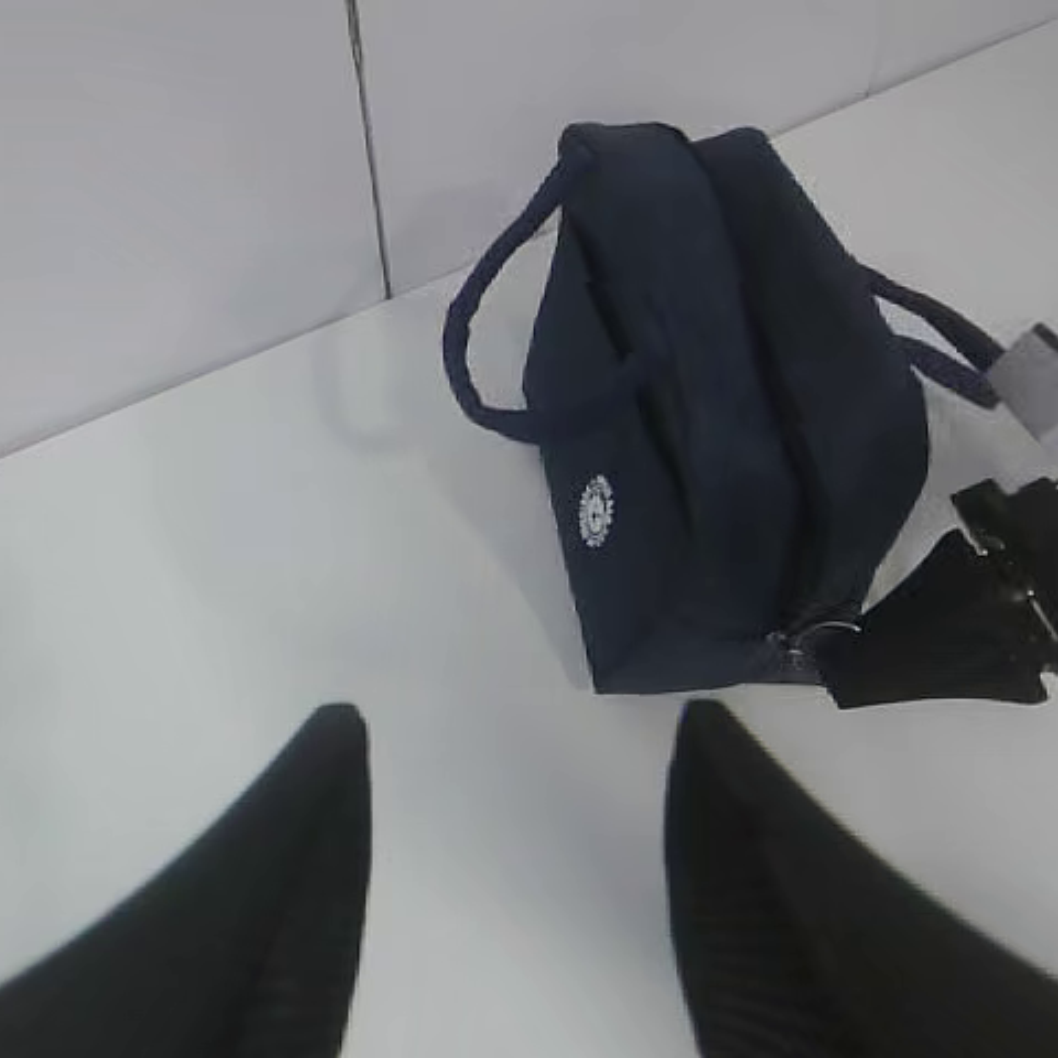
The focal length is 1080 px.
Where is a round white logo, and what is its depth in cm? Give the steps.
Pixel: (598, 501)
Edges: (596, 477), (596, 547)
Apparent size = 547 - 477 = 70 px
Physical size ≈ 3.2 cm
Distance from the camera = focal length * physical size / apparent size = 1080 * 3.2 / 70 = 49.4 cm
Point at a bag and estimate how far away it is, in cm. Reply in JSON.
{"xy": [726, 424], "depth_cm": 39.3}
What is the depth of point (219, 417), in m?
0.619
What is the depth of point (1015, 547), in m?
0.375
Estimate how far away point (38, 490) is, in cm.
59.3
